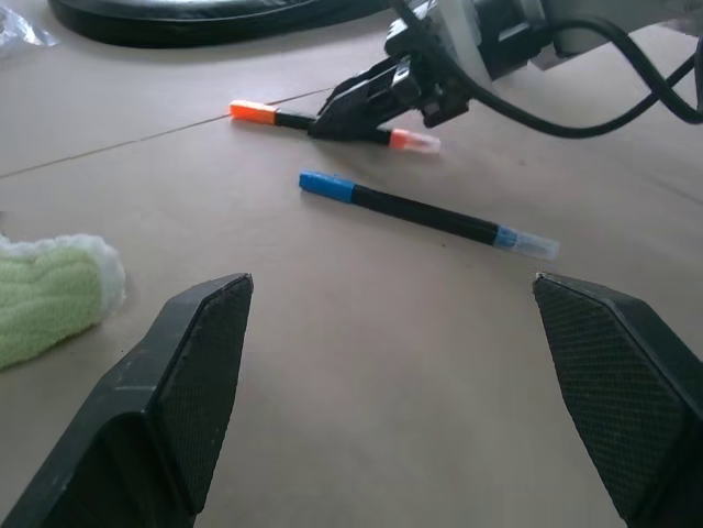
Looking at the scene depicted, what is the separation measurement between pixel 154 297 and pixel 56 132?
14.6 centimetres

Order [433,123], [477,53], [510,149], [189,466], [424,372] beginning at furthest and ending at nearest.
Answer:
[510,149] → [433,123] → [477,53] → [424,372] → [189,466]

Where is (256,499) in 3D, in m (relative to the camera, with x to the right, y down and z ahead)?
(-0.028, 0.068, 0.126)

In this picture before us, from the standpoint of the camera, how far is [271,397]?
0.149 meters

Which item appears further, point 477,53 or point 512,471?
point 477,53

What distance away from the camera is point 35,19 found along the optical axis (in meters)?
0.339

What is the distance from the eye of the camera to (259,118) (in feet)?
0.902

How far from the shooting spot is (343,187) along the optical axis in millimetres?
226

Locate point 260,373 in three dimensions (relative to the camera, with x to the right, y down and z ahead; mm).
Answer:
(-33, 38, 155)

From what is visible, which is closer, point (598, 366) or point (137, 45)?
point (598, 366)

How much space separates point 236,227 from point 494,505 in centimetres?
15.5

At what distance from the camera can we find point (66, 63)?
0.305 m

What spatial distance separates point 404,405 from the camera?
0.497 ft

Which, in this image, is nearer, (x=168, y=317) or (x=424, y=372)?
(x=168, y=317)

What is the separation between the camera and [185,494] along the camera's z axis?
0.066 metres

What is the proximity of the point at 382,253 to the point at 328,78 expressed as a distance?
0.194 metres

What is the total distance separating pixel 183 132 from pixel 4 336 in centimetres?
16.4

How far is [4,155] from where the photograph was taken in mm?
226

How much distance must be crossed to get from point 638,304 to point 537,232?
0.163 meters

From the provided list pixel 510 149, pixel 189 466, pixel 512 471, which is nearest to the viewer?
pixel 189 466

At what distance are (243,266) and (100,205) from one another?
0.270 ft

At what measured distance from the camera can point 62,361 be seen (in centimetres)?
15.0

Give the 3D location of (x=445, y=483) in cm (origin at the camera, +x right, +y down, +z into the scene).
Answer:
(2.9, 6.8, 13.4)
